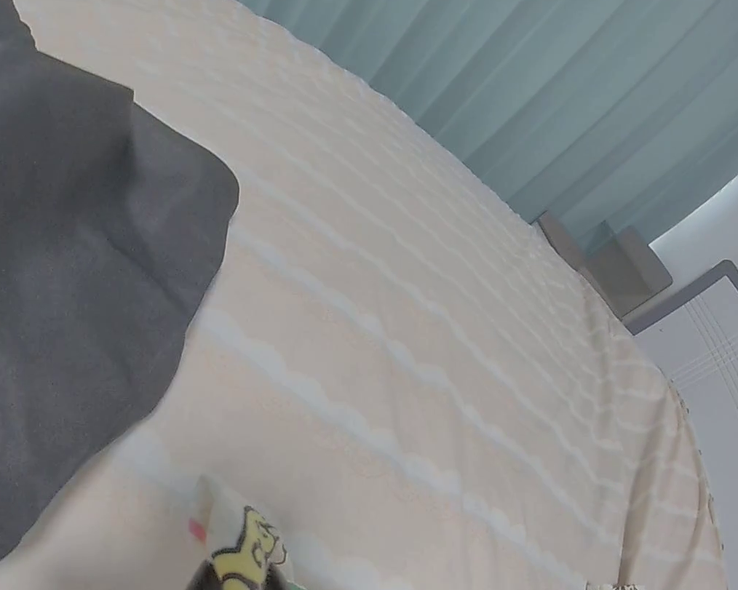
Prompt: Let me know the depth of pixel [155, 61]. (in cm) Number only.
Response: 32.5

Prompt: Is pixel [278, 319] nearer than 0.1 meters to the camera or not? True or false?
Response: False

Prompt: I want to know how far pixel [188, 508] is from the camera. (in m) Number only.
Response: 0.115

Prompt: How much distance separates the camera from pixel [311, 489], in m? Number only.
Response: 0.158

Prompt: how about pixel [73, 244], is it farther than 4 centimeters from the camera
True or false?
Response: True

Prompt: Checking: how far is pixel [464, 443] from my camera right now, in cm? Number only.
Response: 26.3

